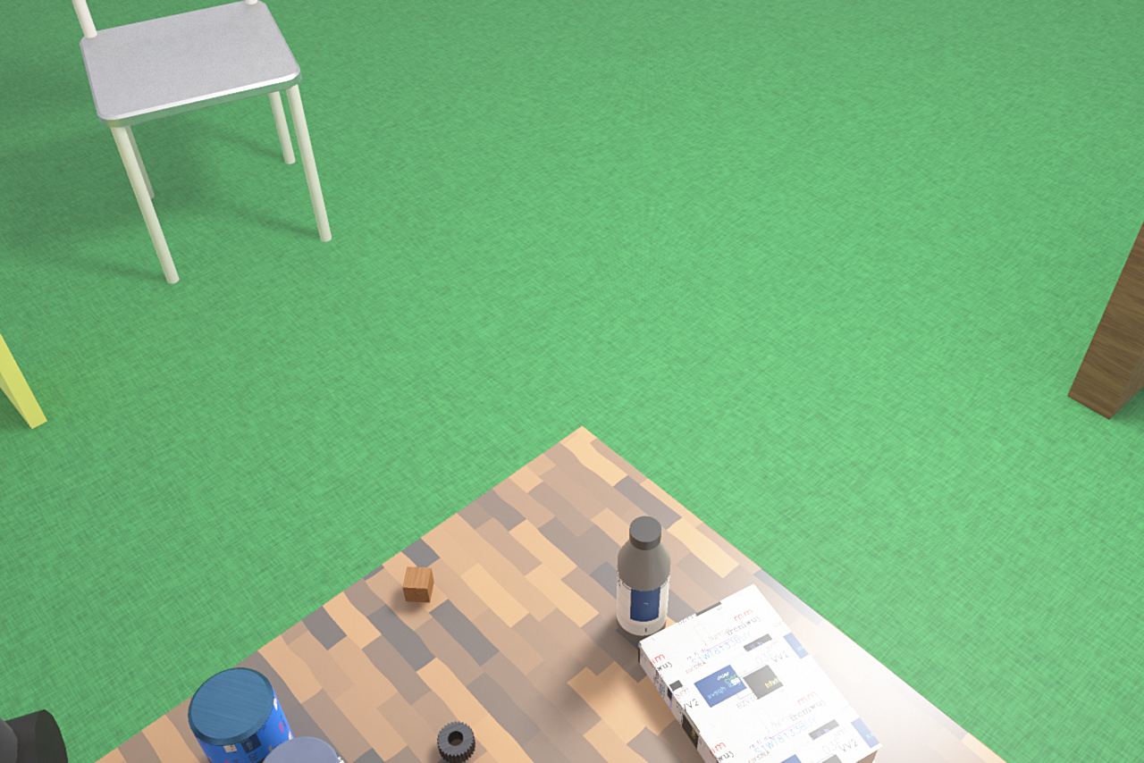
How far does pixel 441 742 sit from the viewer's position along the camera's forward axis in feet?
3.33

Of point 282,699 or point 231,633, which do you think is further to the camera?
point 231,633

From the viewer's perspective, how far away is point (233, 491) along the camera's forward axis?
2.16 meters

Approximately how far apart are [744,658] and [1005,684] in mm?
994

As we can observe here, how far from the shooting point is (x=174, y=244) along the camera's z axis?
2.73 meters

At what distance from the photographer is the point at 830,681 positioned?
103.1 cm

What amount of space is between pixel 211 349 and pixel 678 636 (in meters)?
1.69

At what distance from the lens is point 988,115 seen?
3070 mm

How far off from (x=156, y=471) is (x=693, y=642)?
149.2 centimetres

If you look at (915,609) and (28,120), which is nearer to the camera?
(915,609)

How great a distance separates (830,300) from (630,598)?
1624 mm

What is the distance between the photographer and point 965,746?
3.343 ft

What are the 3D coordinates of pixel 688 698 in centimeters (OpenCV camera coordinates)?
(11.0, 29.8, 102.1)

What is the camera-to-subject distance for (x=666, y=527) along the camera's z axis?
1.21m

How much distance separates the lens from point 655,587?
3.399 feet

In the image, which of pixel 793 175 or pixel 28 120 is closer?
pixel 793 175

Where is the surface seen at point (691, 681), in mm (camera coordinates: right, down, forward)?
(114, 286, 1033)
